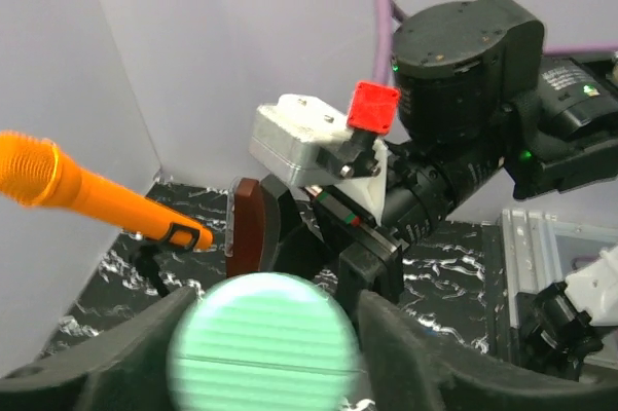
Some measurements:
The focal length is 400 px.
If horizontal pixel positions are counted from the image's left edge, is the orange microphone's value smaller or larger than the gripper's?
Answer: Smaller
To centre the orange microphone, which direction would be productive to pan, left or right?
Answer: Left
